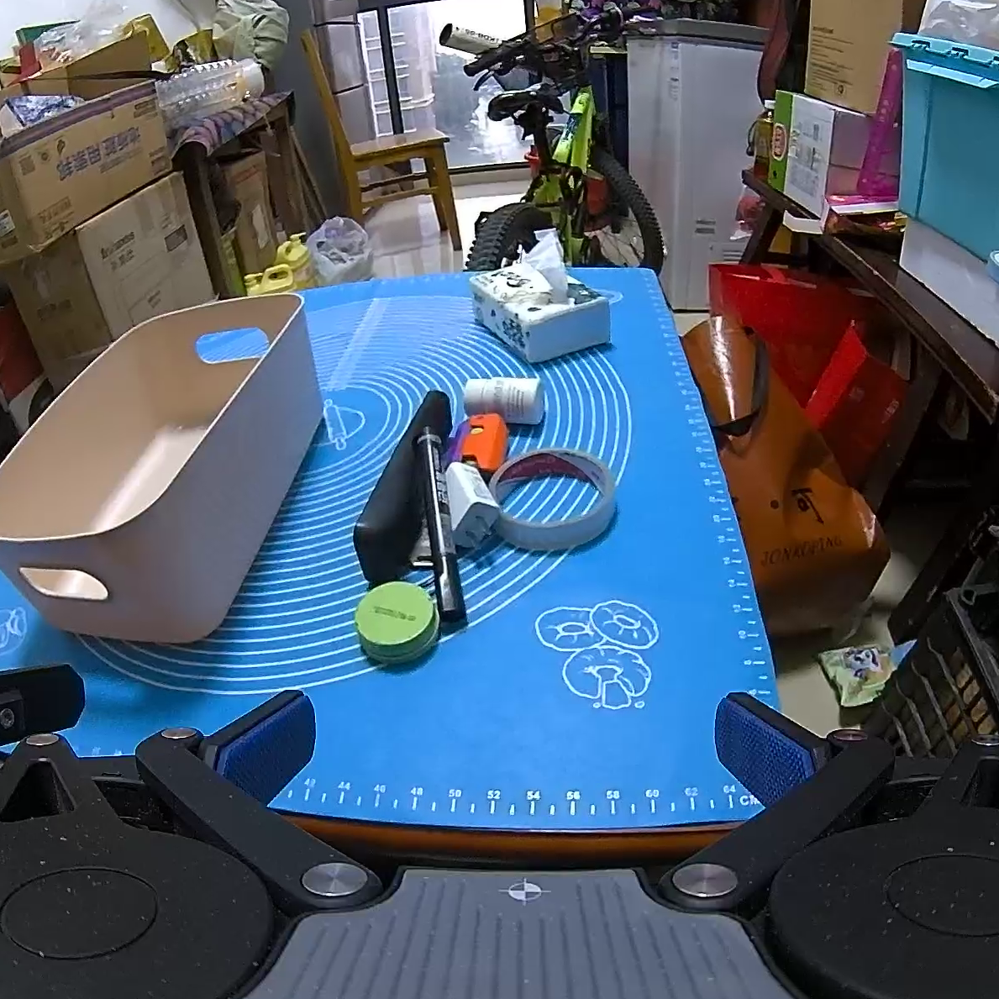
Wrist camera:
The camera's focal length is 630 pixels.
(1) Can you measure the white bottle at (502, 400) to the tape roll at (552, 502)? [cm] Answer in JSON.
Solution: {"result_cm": 10.2}
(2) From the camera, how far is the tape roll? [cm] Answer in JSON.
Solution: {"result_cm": 44.2}
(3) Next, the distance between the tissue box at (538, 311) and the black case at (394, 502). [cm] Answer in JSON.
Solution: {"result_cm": 26.8}
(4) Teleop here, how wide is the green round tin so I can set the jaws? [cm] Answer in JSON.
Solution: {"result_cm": 4.9}
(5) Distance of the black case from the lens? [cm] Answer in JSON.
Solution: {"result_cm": 38.5}
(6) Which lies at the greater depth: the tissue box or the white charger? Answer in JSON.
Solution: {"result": "tissue box"}
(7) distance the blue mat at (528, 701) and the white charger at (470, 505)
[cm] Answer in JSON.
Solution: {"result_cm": 13.1}
